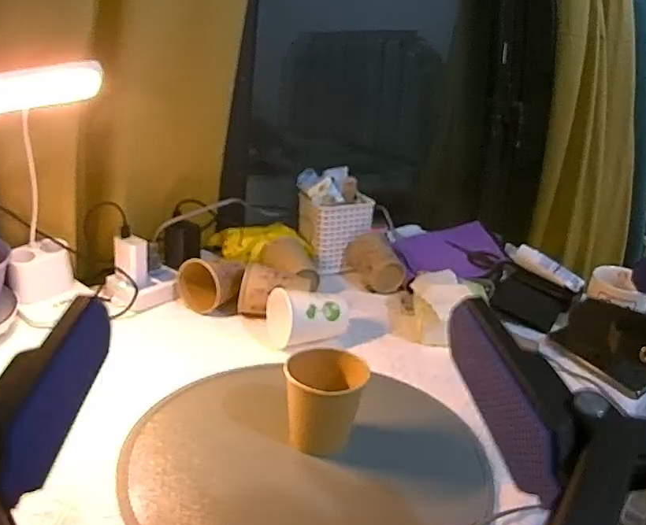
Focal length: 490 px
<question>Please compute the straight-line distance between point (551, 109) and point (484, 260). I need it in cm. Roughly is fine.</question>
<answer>66 centimeters.</answer>
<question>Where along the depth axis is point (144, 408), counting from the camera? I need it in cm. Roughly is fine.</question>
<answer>43 centimeters.</answer>
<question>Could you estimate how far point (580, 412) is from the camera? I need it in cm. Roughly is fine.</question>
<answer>8 centimeters.</answer>
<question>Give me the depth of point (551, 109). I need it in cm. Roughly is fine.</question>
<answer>117 centimeters.</answer>
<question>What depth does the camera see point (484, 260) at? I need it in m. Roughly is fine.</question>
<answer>0.79 meters.</answer>
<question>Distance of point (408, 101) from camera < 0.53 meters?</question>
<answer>No.</answer>
